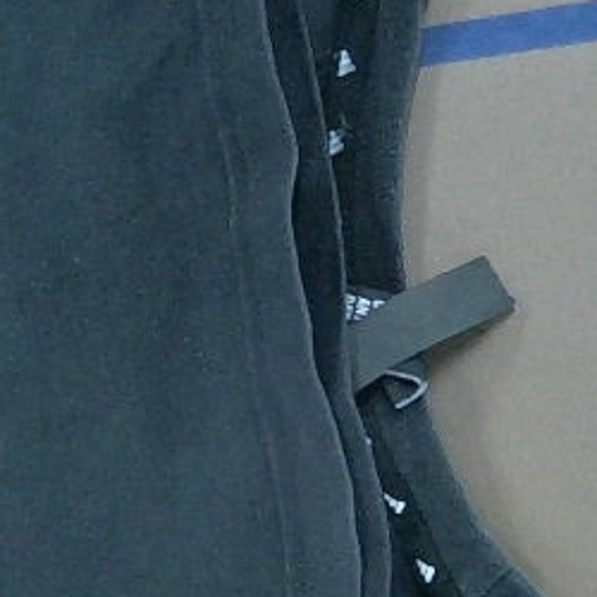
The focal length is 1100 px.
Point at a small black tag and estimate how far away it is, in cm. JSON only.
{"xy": [433, 321], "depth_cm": 27.9}
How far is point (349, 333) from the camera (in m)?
0.281
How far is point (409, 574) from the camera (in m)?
0.291
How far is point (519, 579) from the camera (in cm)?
27.8
